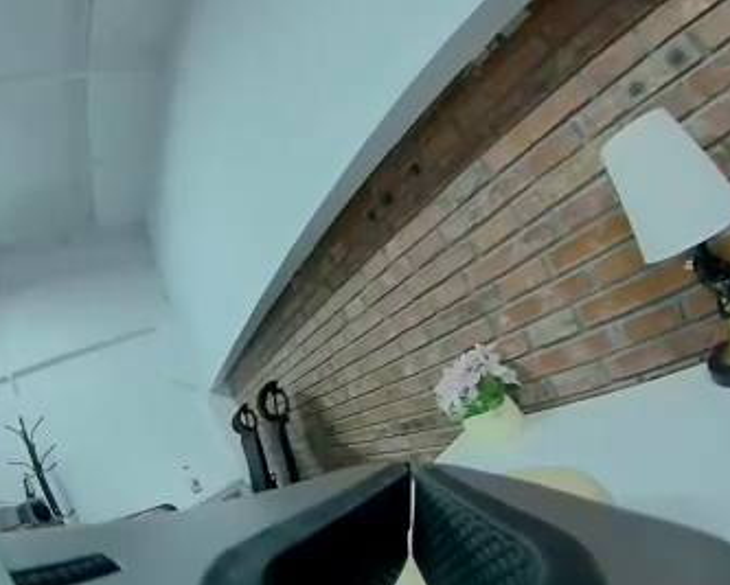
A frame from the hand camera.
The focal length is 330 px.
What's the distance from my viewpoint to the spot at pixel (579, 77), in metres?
roughly 0.448 m
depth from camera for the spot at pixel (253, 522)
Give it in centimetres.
roughly 7.0 cm
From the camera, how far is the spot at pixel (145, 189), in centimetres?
roughly 261.9 cm
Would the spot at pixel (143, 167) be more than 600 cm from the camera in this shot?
no
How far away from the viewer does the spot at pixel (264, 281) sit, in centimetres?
roughly 121.7 cm
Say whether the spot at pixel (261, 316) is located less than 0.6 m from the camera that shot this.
no
